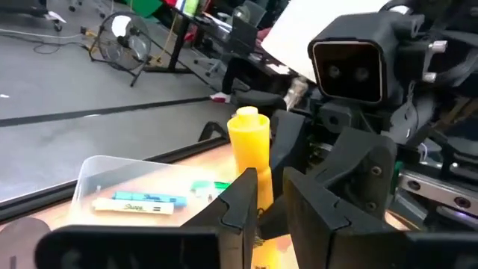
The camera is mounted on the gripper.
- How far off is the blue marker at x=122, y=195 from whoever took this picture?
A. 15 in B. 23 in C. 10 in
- A
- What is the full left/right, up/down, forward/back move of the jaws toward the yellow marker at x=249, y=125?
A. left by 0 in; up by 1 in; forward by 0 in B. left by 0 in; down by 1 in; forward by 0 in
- A
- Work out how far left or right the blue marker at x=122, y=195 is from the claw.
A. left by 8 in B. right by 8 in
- A
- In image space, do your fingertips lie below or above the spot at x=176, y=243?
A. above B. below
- A
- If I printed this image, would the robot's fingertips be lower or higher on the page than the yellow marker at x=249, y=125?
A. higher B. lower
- B
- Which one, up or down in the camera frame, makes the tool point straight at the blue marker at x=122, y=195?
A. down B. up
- A
